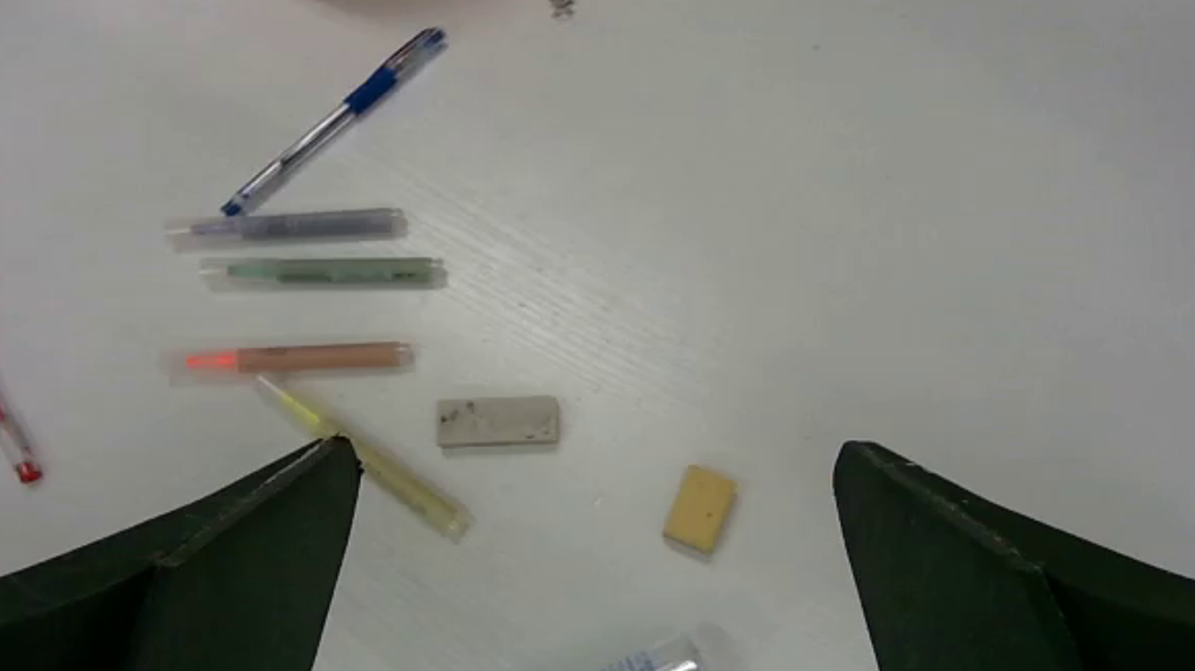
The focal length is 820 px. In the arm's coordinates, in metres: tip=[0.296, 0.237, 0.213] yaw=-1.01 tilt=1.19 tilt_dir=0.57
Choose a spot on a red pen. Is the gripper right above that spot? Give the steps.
Red pen: at (13, 445)
Spot straight below the gripper: (613, 555)
Gap right in the picture: about -0.279 m
Gap up in the picture: about 0.050 m
Picture right, in the arm's axes = (cos(yaw), sin(yaw)) = (cos(-1.01), sin(-1.01)) = (0.532, -0.847)
Picture up, in the arm's axes = (-sin(yaw), cos(yaw)) = (0.847, 0.532)
Move = gap right * picture right + gap up * picture up = -0.279 * (0.532, -0.847) + 0.050 * (0.847, 0.532) = (-0.106, 0.263) m
Target = tip + move = (0.296, 0.237) + (-0.106, 0.263) = (0.190, 0.500) m
Length of the move = sqrt((-0.106)^2 + 0.263^2) = 0.284 m
Lined up (within 0.02 m)? 0.284 >= 0.02, so no
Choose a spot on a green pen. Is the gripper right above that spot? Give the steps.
Green pen: at (229, 274)
Spot straight below the gripper: (613, 555)
Gap right in the picture: about -0.187 m
Gap up in the picture: about 0.134 m
Picture right, in the arm's axes = (cos(yaw), sin(yaw)) = (cos(-1.01), sin(-1.01)) = (0.532, -0.847)
Picture up, in the arm's axes = (-sin(yaw), cos(yaw)) = (0.847, 0.532)
Move = gap right * picture right + gap up * picture up = -0.187 * (0.532, -0.847) + 0.134 * (0.847, 0.532) = (0.014, 0.230) m
Target = tip + move = (0.296, 0.237) + (0.014, 0.230) = (0.310, 0.467) m
Length of the move = sqrt(0.014^2 + 0.230^2) = 0.230 m
Lined up (within 0.02 m)? 0.230 >= 0.02, so no
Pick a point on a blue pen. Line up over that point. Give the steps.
Blue pen: at (402, 64)
Spot straight below the gripper: (613, 555)
Gap right in the picture: about -0.109 m
Gap up in the picture: about 0.253 m
Picture right, in the arm's axes = (cos(yaw), sin(yaw)) = (cos(-1.01), sin(-1.01)) = (0.532, -0.847)
Picture up, in the arm's axes = (-sin(yaw), cos(yaw)) = (0.847, 0.532)
Move = gap right * picture right + gap up * picture up = -0.109 * (0.532, -0.847) + 0.253 * (0.847, 0.532) = (0.156, 0.227) m
Target = tip + move = (0.296, 0.237) + (0.156, 0.227) = (0.452, 0.464) m
Length of the move = sqrt(0.156^2 + 0.227^2) = 0.275 m
Lined up already (within 0.02 m)? 0.275 >= 0.02, so no
